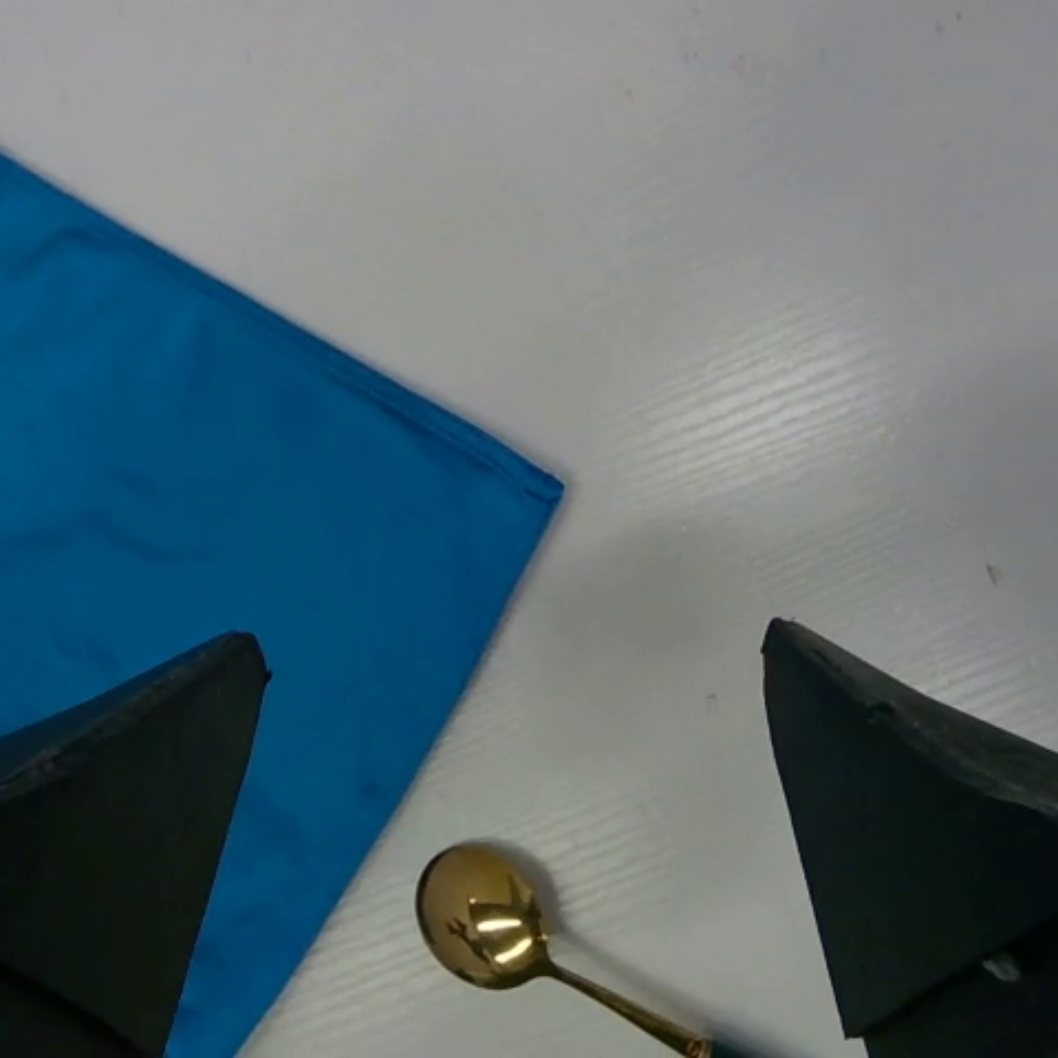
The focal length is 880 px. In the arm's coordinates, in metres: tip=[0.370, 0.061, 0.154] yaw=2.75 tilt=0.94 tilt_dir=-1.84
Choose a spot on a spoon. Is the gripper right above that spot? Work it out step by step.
Spoon: at (479, 913)
Spot straight below the gripper: (591, 618)
Error right in the image: about -0.036 m
Error up in the image: about -0.092 m
Image right, in the arm's axes = (cos(yaw), sin(yaw)) = (cos(2.75), sin(2.75)) = (-0.924, 0.382)
Image up, in the arm's axes = (-sin(yaw), cos(yaw)) = (-0.382, -0.924)
Move = error right * image right + error up * image up = -0.036 * (-0.924, 0.382) + (-0.092) * (-0.382, -0.924) = (0.068, 0.071) m
Goal = tip + move = (0.370, 0.061) + (0.068, 0.071) = (0.438, 0.132) m
Length of the move = sqrt(0.068^2 + 0.071^2) = 0.098 m
Lined up (within 0.02 m)? 0.098 >= 0.02, so no
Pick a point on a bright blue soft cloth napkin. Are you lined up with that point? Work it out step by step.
Bright blue soft cloth napkin: at (102, 463)
Spot straight below the gripper: (591, 618)
Error right in the image: about -0.166 m
Error up in the image: about 0.053 m
Image right, in the arm's axes = (cos(yaw), sin(yaw)) = (cos(2.75), sin(2.75)) = (-0.924, 0.382)
Image up, in the arm's axes = (-sin(yaw), cos(yaw)) = (-0.382, -0.924)
Move = error right * image right + error up * image up = -0.166 * (-0.924, 0.382) + 0.053 * (-0.382, -0.924) = (0.133, -0.112) m
Goal = tip + move = (0.370, 0.061) + (0.133, -0.112) = (0.503, -0.051) m
Length of the move = sqrt(0.133^2 + (-0.112)^2) = 0.174 m
Lined up (within 0.02 m)? 0.174 >= 0.02, so no
